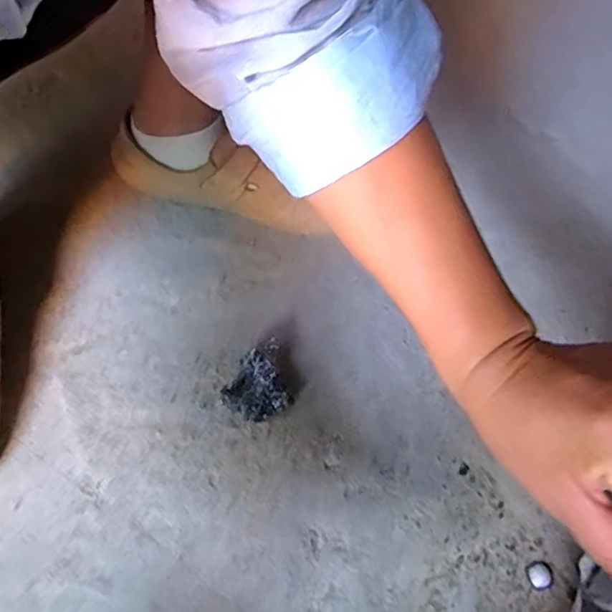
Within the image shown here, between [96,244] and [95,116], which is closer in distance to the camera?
[96,244]

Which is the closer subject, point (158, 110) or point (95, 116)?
point (158, 110)

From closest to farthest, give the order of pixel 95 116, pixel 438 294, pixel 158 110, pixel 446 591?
1. pixel 438 294
2. pixel 446 591
3. pixel 158 110
4. pixel 95 116

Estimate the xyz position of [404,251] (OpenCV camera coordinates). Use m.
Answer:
(0.051, -0.028, 0.294)

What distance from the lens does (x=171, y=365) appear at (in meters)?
0.499

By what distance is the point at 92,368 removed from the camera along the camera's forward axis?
0.495 m

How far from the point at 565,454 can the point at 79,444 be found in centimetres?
36.8

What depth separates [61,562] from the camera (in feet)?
1.367

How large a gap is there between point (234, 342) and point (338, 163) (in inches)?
10.25

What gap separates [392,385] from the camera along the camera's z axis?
0.497 metres

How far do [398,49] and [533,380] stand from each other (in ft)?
0.548

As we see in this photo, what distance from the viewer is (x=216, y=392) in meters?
0.490

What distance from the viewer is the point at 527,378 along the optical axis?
0.852 ft

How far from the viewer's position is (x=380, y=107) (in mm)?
278

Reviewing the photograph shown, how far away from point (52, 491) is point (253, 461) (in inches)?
6.11

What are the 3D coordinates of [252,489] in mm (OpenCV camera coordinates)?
(-42, 145, 453)

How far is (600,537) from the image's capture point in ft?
0.802

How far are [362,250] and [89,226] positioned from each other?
1.138 feet

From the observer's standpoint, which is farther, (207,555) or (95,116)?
(95,116)

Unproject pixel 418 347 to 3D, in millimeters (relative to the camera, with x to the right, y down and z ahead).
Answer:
(101, 38, 514)

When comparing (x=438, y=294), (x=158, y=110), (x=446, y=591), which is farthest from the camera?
(x=158, y=110)

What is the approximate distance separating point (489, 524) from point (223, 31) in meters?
0.396

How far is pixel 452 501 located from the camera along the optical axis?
45.5 cm
